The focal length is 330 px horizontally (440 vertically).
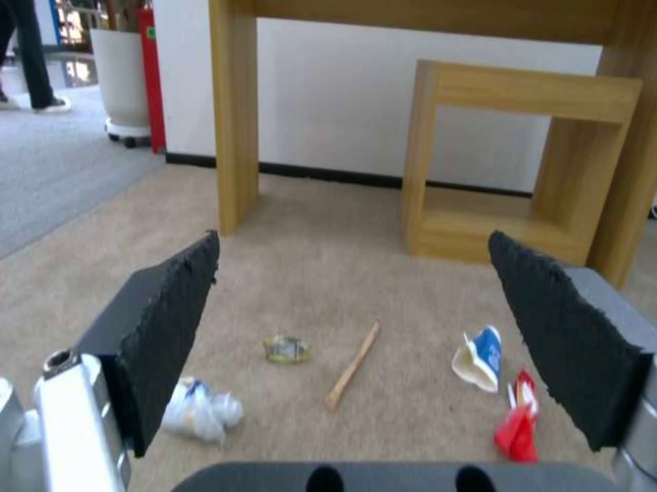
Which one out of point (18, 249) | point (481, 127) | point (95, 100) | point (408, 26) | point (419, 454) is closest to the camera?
point (419, 454)

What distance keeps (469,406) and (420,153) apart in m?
0.63

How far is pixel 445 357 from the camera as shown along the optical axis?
762 mm

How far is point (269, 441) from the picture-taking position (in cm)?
57.4

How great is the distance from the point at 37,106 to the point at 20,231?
2.15 meters

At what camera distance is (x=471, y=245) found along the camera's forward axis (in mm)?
1094

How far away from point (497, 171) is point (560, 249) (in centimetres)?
58.3

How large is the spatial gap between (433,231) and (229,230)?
700 mm

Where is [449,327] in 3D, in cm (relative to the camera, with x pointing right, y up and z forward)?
(30.7, -15.8, 84.6)

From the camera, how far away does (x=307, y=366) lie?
0.71 m

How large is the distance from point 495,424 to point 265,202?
1054mm

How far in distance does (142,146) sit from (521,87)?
1.94 m

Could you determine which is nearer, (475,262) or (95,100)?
(475,262)

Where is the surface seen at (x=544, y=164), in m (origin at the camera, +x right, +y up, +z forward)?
(0.861, 0.244, 1.313)

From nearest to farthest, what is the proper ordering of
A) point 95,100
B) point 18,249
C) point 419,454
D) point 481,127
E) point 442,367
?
point 419,454 → point 442,367 → point 18,249 → point 481,127 → point 95,100

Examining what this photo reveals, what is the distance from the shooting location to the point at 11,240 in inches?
40.99

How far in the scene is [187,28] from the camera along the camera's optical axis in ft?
5.06

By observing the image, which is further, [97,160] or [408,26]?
[97,160]

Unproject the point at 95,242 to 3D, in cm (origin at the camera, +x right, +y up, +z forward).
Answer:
(-75.5, 0.8, 105.9)

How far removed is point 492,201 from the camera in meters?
1.32

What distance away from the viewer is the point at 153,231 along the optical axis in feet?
3.75

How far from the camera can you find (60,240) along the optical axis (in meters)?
1.05

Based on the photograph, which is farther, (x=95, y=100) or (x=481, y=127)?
(x=95, y=100)
